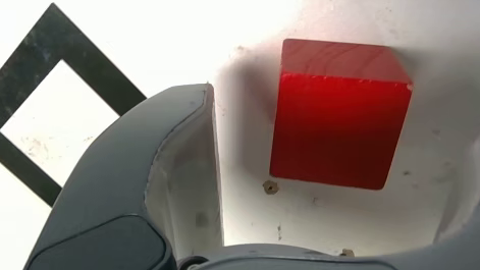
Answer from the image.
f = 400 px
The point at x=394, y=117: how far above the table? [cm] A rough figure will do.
Approximately 4 cm
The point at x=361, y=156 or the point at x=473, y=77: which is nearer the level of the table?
The point at x=473, y=77
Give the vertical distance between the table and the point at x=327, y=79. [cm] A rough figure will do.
Approximately 4 cm
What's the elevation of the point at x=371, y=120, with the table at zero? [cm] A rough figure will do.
Approximately 4 cm
